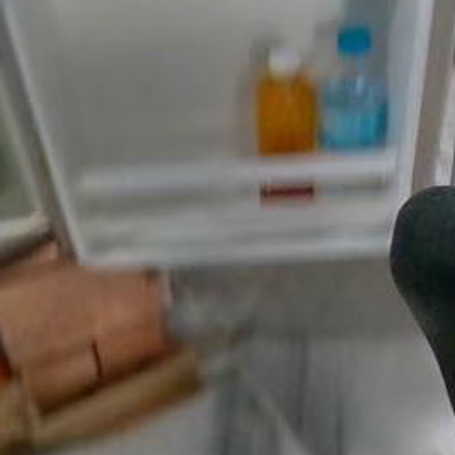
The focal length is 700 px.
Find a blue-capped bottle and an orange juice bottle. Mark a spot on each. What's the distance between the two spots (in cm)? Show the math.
Blue-capped bottle: pixel (353, 94), depth ≈ 65.5 cm
Orange juice bottle: pixel (285, 86), depth ≈ 66.7 cm
Gap in the image plane ≈ 6.3 cm
Depth gap = 66.7 - 65.5 = 1.2 cm
Straight-line distance = √(gap in the image plane² + depth gap²) = √(6.3² + 1.2²) = 6.4 cm
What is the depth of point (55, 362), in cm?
87.9
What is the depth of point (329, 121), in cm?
67.6
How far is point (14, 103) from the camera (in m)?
0.70
